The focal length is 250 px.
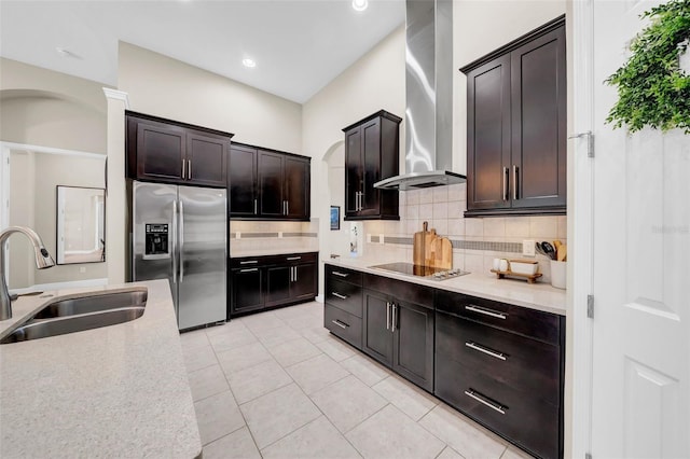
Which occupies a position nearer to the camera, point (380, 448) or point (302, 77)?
point (380, 448)

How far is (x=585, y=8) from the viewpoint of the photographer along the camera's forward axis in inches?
44.9

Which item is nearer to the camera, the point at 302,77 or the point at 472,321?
the point at 472,321

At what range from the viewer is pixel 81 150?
14.8 feet

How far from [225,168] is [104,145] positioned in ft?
10.5

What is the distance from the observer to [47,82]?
12.5ft

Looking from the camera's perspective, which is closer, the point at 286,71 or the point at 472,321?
the point at 472,321

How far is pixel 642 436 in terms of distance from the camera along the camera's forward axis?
97 centimetres

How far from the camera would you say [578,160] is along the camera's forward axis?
3.85ft

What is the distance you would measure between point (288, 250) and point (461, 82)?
332 centimetres

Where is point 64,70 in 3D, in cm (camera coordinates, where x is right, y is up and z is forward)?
(-436, 247, 387)

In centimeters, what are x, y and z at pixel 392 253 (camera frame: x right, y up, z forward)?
(59, -30, 308)

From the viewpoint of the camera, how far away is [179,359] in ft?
2.75

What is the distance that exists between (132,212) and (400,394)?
344 cm

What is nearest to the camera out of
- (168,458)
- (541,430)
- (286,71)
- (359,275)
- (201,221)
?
(168,458)

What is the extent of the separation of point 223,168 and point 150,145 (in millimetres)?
818

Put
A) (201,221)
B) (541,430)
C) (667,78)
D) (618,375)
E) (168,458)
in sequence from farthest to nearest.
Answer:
(201,221) > (541,430) > (618,375) > (667,78) > (168,458)

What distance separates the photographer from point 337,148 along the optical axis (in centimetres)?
438

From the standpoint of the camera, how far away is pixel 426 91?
2.43 meters

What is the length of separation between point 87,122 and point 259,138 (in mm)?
3170

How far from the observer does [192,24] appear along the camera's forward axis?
301cm

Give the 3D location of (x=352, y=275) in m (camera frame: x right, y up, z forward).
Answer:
(0.07, -0.49, 2.65)

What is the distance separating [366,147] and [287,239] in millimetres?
2505
